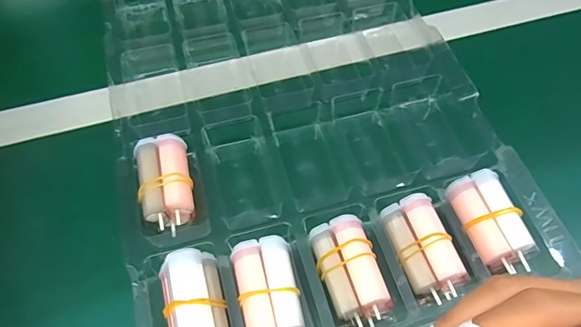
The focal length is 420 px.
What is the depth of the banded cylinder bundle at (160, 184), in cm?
30.1
